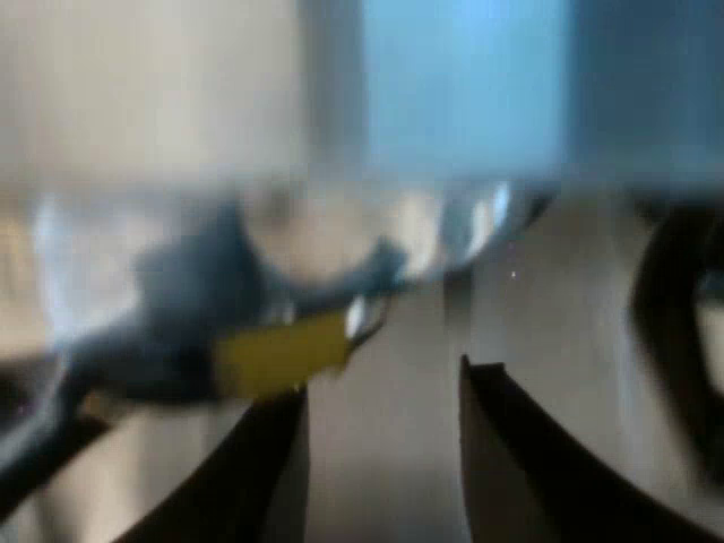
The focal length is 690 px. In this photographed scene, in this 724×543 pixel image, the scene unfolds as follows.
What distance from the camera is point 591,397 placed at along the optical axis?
35.6 cm

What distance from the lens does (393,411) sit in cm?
36.3

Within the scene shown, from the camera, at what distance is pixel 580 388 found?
1.169 ft

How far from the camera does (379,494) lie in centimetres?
35.0

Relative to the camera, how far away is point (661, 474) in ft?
1.143

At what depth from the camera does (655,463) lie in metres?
0.350

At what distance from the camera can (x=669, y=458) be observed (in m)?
0.351

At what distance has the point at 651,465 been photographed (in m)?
0.350
